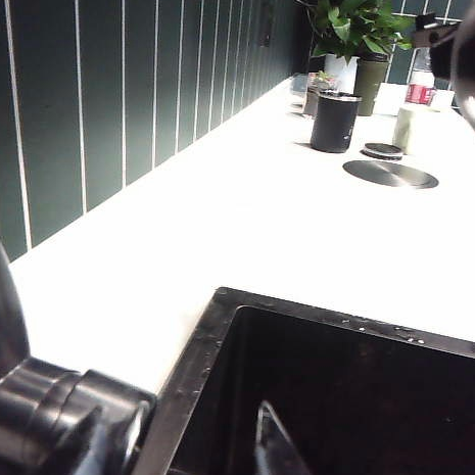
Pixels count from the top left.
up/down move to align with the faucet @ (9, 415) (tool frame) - Down by 61 mm
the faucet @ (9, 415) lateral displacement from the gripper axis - Left by 72 mm
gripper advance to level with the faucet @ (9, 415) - 53 mm
